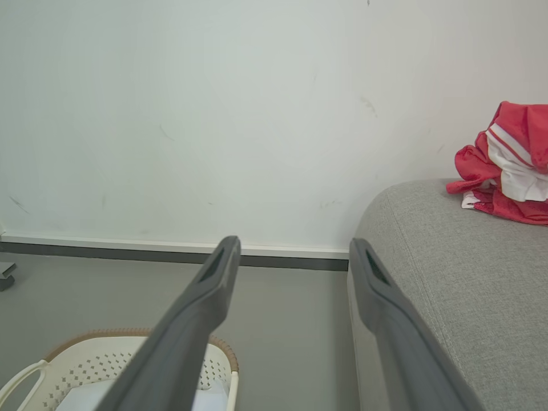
**Question:** For this image, determine the depth of the surface at 29,55.
**Answer:** 23.0 in

**Question:** For this image, determine the depth of the grey seat at 505,303.
**Answer:** 8.5 in

**Question:** For this image, determine the depth of the surface at 243,136.
**Answer:** 23.9 in

